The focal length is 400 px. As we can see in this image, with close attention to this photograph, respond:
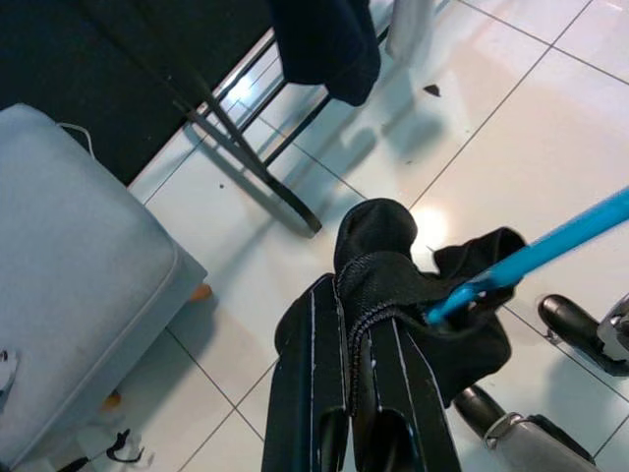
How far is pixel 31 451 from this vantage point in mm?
647

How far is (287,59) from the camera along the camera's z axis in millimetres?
604

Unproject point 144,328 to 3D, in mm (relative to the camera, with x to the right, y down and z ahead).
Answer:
(-306, 173, 717)

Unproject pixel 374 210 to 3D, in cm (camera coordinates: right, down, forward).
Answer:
(2.0, -0.7, 13.2)

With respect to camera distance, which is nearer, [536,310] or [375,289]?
[375,289]

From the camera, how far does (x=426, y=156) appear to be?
2.990ft

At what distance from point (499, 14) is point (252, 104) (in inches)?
25.82

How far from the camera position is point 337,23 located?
527 mm

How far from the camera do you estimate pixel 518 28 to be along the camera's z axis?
3.109 feet

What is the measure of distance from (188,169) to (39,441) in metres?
0.666

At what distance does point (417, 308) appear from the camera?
101 mm

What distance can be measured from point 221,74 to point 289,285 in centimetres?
63.7

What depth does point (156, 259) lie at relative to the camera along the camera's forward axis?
64.4cm

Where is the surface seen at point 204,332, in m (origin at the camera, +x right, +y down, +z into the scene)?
(-0.257, 0.232, 0.929)

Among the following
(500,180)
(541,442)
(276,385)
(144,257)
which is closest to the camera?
(276,385)

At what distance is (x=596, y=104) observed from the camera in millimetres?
858

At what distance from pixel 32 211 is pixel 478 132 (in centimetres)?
91.3

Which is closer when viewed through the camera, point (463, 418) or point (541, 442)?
point (541, 442)

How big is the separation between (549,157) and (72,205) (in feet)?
3.102

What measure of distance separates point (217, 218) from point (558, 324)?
774mm

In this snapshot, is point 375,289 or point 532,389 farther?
point 532,389

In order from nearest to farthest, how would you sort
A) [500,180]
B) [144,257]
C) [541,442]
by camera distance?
1. [541,442]
2. [144,257]
3. [500,180]

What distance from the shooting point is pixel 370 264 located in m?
0.100
